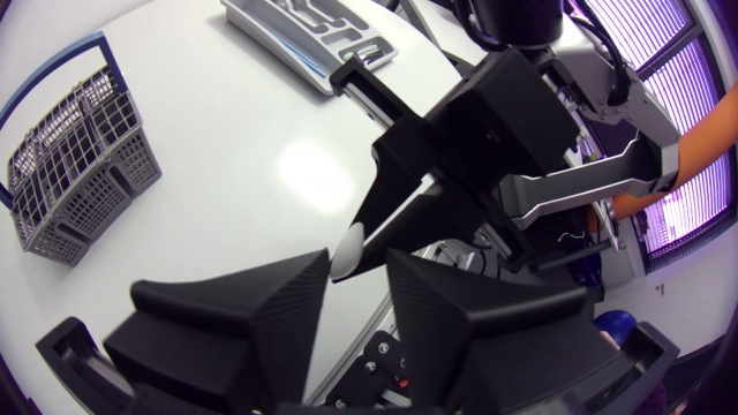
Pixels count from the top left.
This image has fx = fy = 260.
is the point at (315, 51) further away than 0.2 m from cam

Yep.

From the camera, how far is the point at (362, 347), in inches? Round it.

11 in or so.

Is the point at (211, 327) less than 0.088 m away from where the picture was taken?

Yep.

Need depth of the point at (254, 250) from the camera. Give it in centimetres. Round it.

Depth: 31 cm.

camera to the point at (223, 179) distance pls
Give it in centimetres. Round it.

The camera is 33 cm from the point at (223, 179).

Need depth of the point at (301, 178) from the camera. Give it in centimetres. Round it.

I'd estimate 38 cm.

